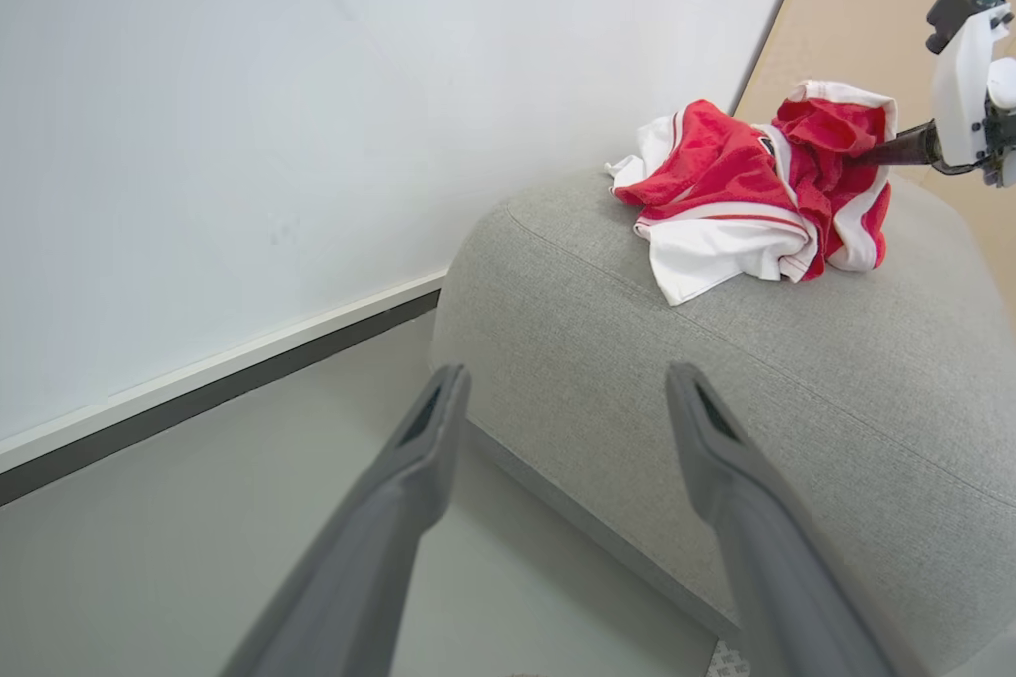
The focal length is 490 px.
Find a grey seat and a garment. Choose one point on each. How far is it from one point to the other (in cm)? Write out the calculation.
Grey seat: pixel (864, 370), depth ≈ 35.9 cm
Garment: pixel (758, 195), depth ≈ 38.2 cm
Difference in the image plane ≈ 15.4 cm
Depth difference = 38.2 − 35.9 = 2.3 cm
Total distance = √(difference in the image plane² + depth difference²) = √(15.4² + 2.3²) = 15.6 cm
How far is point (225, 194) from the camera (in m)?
0.46
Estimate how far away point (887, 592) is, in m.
0.34
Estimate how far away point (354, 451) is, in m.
0.58
